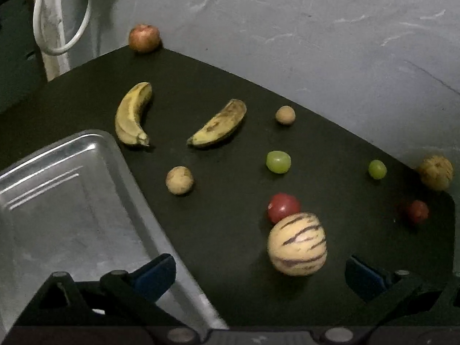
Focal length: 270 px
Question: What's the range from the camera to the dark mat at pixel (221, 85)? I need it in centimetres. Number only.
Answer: 41.4

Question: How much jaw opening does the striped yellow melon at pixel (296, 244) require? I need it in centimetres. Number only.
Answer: 4.8

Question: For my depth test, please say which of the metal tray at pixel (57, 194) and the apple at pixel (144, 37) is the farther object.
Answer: apple

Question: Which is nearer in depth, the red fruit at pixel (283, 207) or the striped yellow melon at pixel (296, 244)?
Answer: striped yellow melon

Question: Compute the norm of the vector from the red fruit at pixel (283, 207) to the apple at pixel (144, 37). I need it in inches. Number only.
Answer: 16.8

